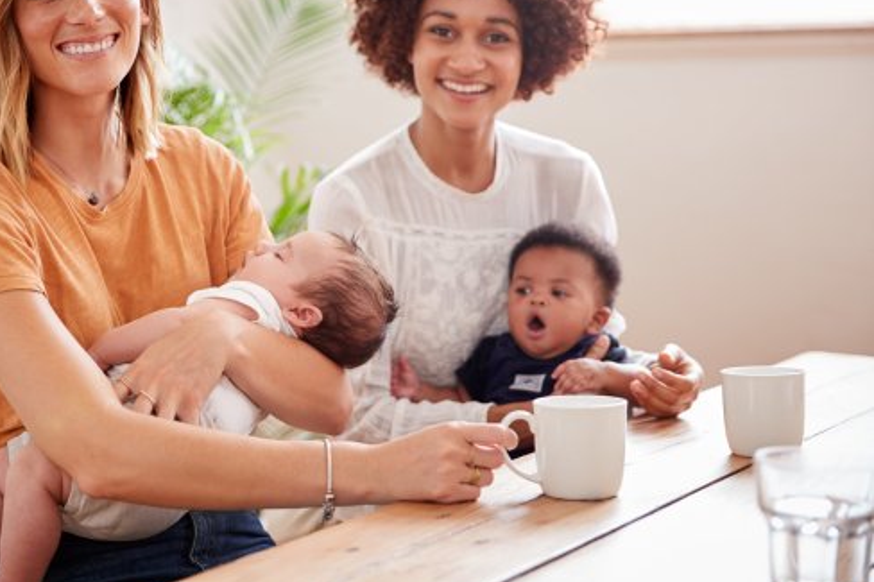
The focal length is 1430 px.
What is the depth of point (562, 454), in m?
1.556
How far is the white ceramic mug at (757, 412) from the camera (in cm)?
173.9
